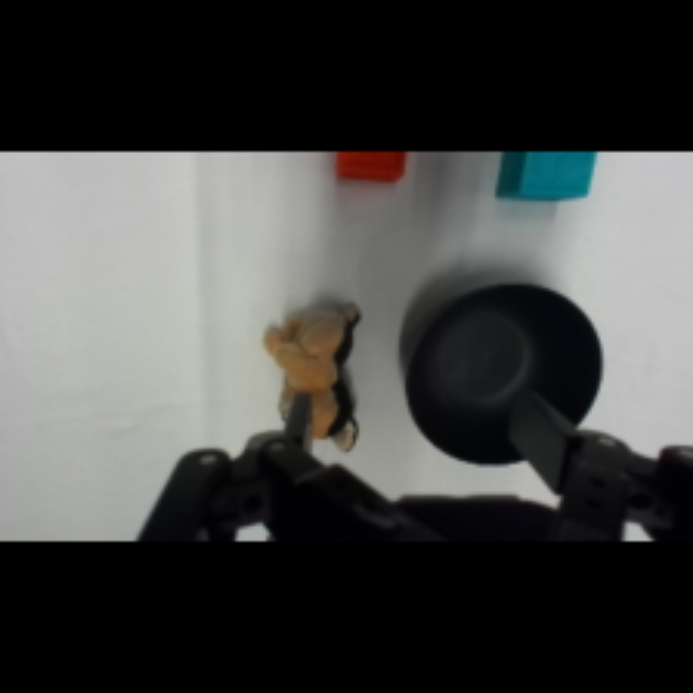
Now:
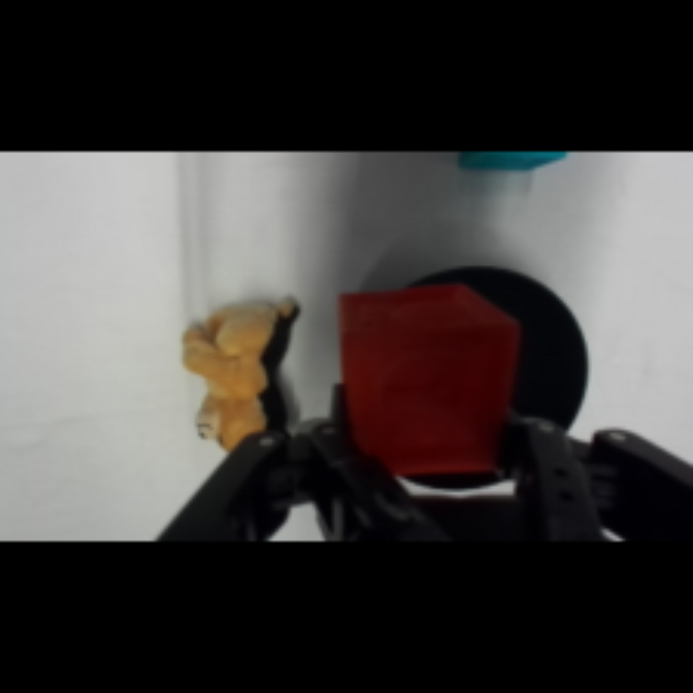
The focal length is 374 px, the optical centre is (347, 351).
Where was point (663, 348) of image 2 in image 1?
[666, 349]
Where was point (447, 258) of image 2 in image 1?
[485, 274]
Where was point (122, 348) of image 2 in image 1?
[209, 347]
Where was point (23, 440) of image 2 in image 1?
[121, 424]
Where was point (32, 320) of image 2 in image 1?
[136, 323]
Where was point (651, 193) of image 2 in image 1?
[657, 221]
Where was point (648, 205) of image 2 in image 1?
[654, 231]
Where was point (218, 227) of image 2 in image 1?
[295, 247]
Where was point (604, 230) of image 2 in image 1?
[618, 251]
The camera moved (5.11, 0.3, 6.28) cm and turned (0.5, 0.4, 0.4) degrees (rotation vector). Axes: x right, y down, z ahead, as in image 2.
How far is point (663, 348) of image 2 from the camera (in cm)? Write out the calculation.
Match in image 1: (666, 349)
Lens distortion: small
Corrected for the turn = (666, 349) rotated by (-0.5, -0.4, -0.4) degrees = (661, 350)
Disparity in x = 661 - 663 = -2 px, too small to triangulate
Estimated depth ≈ 32.7 cm
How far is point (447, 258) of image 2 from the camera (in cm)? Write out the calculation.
Match in image 1: (485, 274)
Lens distortion: small
Corrected for the turn = (485, 274) rotated by (-0.5, -0.4, -0.4) degrees = (481, 277)
Disparity in x = 481 - 447 = 34 px
Pixels from centre = 481 - 347 = 134 px
Depth = (focal length · move right - pixels from centre · move ahead) / disparity = (374 · 5.11 - 134 · 6.28) / 34 = (1911.14 - 841.52) / 34 = 1069.62 / 34 = 31.5 cm
